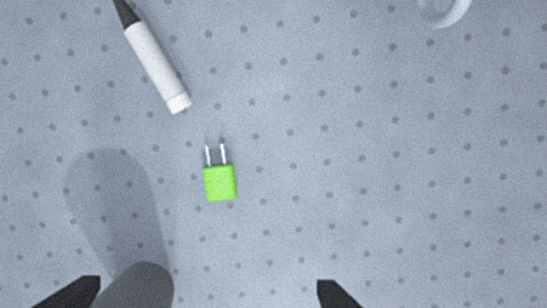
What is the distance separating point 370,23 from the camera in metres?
0.30

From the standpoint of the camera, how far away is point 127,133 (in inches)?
11.88

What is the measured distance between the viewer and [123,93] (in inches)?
11.69

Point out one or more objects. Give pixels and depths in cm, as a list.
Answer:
- marker (151, 55): 27.6 cm
- charger (218, 178): 29.6 cm

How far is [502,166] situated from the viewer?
0.33 metres

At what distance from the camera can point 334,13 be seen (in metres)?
0.30

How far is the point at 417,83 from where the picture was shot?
312mm

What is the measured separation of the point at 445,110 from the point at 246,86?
163mm

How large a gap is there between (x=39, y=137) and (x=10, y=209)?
0.07 m

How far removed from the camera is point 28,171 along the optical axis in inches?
11.83

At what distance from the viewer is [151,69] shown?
0.28 m

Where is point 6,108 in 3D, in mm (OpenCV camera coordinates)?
(-228, -39, 292)

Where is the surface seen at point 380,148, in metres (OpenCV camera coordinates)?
(0.088, -0.004, 0.318)
